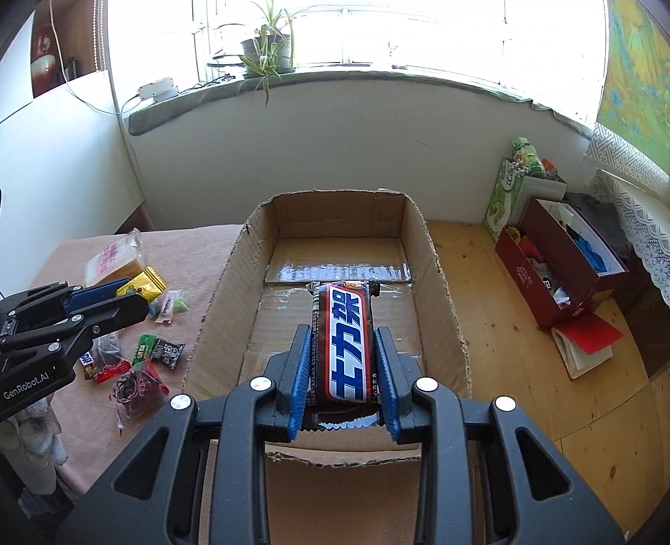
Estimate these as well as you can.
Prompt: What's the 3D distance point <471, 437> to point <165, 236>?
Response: 0.448m

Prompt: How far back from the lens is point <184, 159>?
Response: 0.651m

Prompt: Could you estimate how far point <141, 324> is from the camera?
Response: 0.246m

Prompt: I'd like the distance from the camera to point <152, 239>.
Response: 0.360m

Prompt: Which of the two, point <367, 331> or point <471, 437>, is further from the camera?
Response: point <367, 331>

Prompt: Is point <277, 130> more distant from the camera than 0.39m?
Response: yes

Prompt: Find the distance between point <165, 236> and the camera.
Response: 0.363m

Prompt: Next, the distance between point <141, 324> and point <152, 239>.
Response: 0.178m

